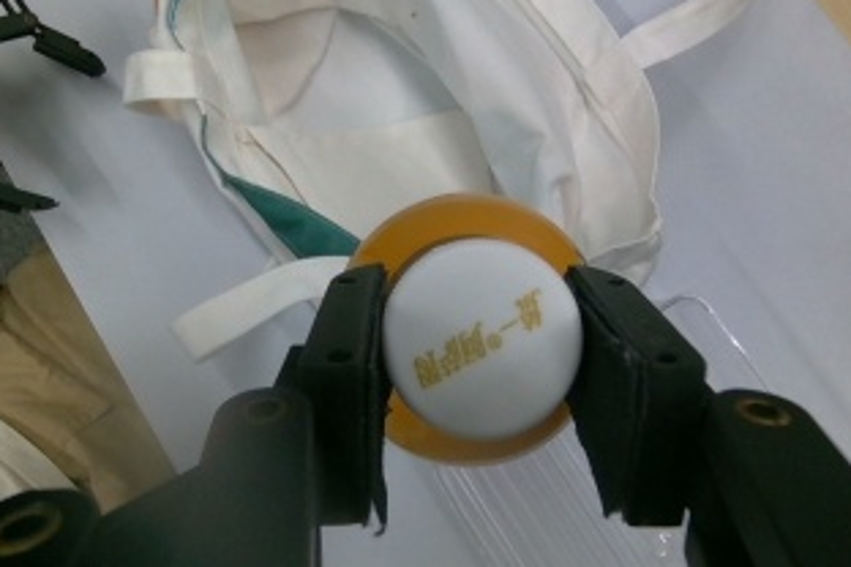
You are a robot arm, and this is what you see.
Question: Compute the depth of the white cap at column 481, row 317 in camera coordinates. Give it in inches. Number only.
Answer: 3.5

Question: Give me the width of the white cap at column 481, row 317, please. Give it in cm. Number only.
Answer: 2.9

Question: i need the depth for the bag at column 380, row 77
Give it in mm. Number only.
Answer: 375

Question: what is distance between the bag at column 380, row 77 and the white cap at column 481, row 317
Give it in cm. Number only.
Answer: 31.7

